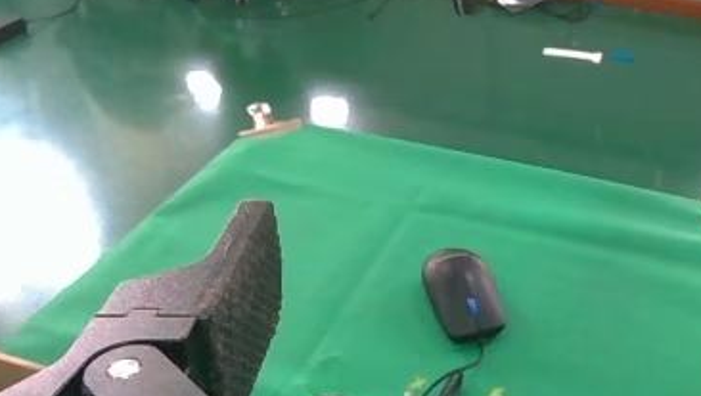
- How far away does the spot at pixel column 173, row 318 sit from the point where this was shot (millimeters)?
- The estimated depth of the spot at pixel column 173, row 318 from the camera is 126 mm.
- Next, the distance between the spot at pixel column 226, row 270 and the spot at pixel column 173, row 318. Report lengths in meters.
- The spot at pixel column 226, row 270 and the spot at pixel column 173, row 318 are 0.015 m apart.
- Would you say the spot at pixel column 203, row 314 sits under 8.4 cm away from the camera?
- No
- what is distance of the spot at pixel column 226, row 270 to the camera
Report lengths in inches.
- Seen from the camera, the spot at pixel column 226, row 270 lies at a depth of 5.5 in.
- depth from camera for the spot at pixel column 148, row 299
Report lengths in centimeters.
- The spot at pixel column 148, row 299 is at a depth of 13.3 cm.
